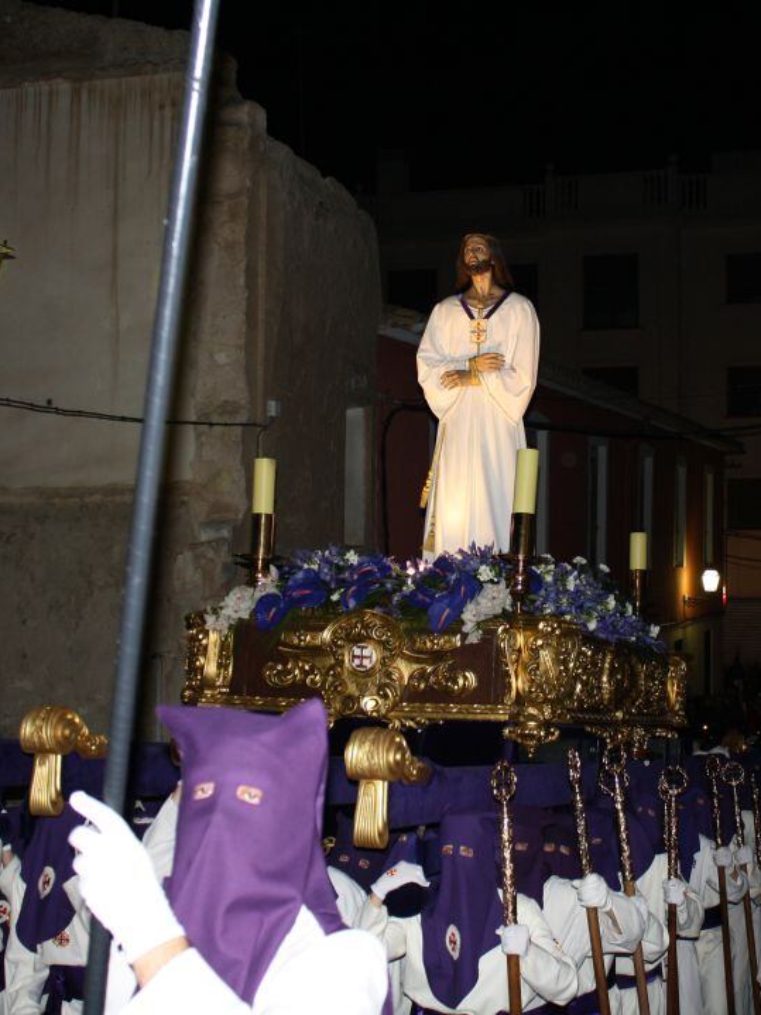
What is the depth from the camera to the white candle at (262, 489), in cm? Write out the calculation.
Edge pixels: (265, 456), (262, 515)
Real span across the view: about 26.6 cm
Apparent span = sqrt((265 - 262)^2 + (515 - 456)^2) = 59 px
Focal length: about 1380 px
Distance = focal length * real span / apparent span = 1380 * 26.6 / 59 = 622.2 cm
